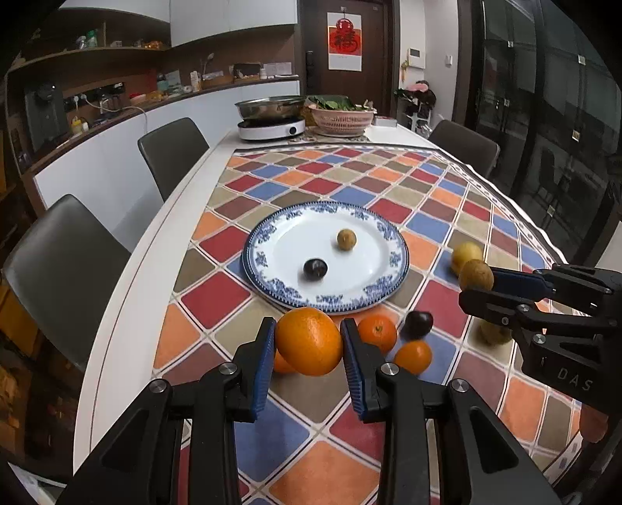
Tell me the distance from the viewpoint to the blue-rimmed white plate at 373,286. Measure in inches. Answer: around 10.4 inches
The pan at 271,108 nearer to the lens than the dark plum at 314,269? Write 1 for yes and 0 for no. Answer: 0
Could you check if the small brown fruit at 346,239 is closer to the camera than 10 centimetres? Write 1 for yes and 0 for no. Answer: 0
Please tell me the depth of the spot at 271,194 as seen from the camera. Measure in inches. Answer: around 17.6 inches
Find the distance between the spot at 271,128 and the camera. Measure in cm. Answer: around 68.9 centimetres
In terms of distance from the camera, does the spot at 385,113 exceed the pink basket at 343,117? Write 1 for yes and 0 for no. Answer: 1
